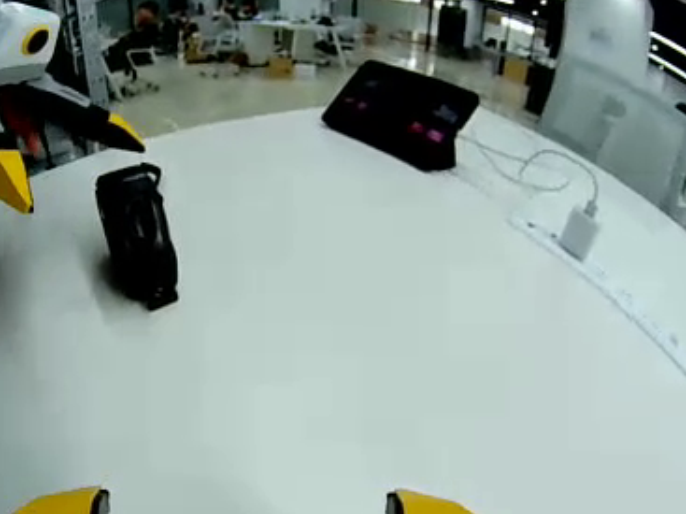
> What is the depth value of the spot at (206, 17) (m)? No need to be exact.
4.17
> Between the spot at (19, 443) and the spot at (578, 335), how far is it (m)? No need to be exact.
0.42
> Say which is more distant from the camera: the spot at (300, 494) or the spot at (578, 335).
spot at (578, 335)
> Work out whether the spot at (255, 34) or the spot at (109, 488) is the more distant one.
spot at (255, 34)
> What's the camera depth reading for the spot at (141, 71) (m)? No need to be exact.
3.79
> Estimate depth: the spot at (19, 443). [m] No need to be exact.
0.15
> Estimate, in the real 3D scene, the distance from the spot at (109, 488) to the spot at (255, 34). [m] No need to be exact.
4.75
